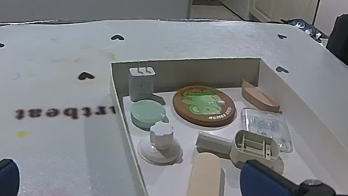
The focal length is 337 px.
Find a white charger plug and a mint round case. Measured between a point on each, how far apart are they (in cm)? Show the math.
White charger plug: pixel (141, 80), depth ≈ 49.7 cm
Mint round case: pixel (147, 113), depth ≈ 46.7 cm
Offset across the image ≈ 4.7 cm
Depth offset = 49.7 − 46.7 = 3.0 cm
Distance = √(offset across the image² + depth offset²) = √(4.7² + 3.0²) = 5.6 cm
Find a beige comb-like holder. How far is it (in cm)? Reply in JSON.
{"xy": [254, 146], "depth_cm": 41.5}
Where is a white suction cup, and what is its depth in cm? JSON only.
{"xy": [160, 144], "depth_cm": 40.1}
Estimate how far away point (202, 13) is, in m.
3.023
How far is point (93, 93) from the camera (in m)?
0.531
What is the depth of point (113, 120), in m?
0.476
